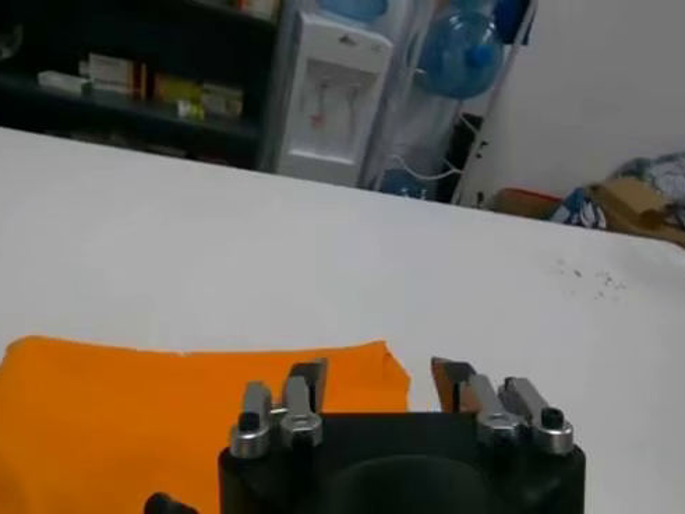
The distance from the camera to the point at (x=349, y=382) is 0.359 meters.
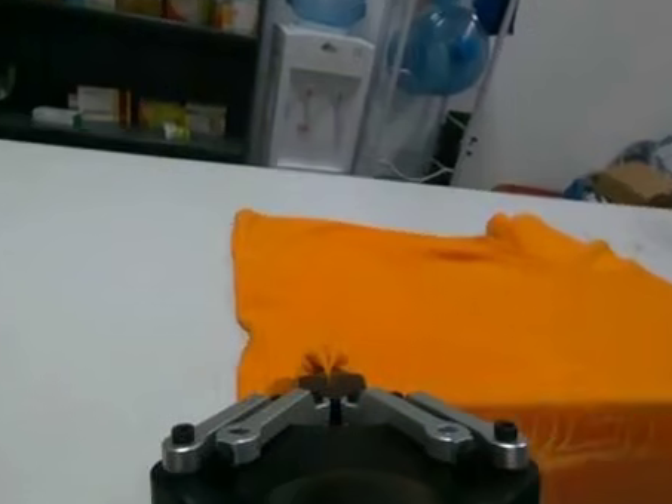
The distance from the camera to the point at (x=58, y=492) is 0.236 meters.
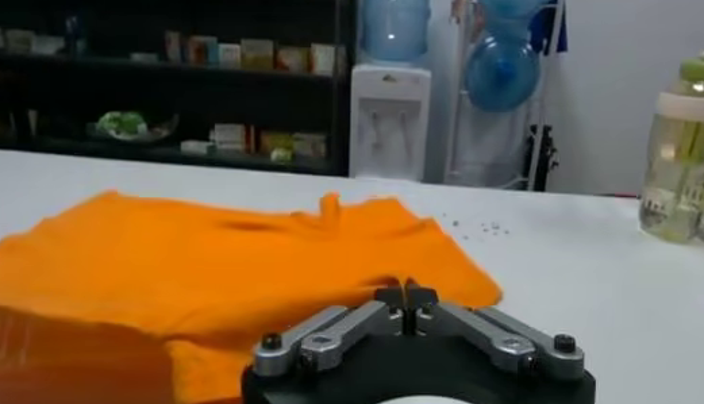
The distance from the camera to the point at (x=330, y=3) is 1.902 meters.
